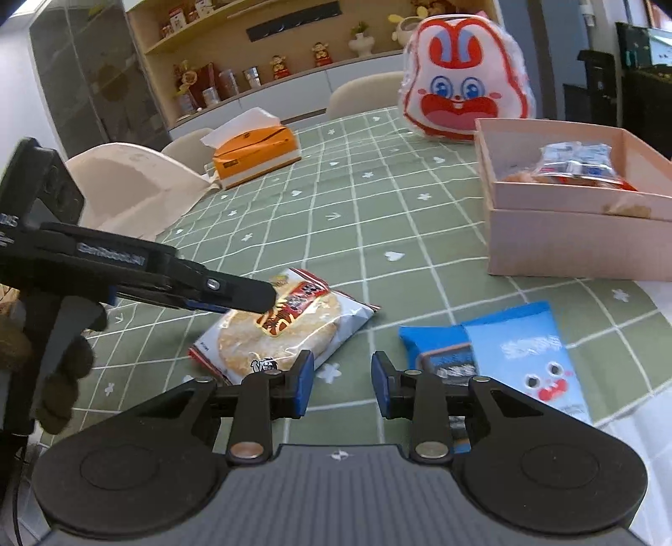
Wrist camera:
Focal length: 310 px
Locate a pink cardboard box and estimate the distance from the camera (centimeters). -> (x=559, y=235), 16.0 cm
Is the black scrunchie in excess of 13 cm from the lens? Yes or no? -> I can't answer that: there isn't a black scrunchie in the photo.
Do you think pixel (x=381, y=49) or the orange tissue box is closer to the camera? -> the orange tissue box
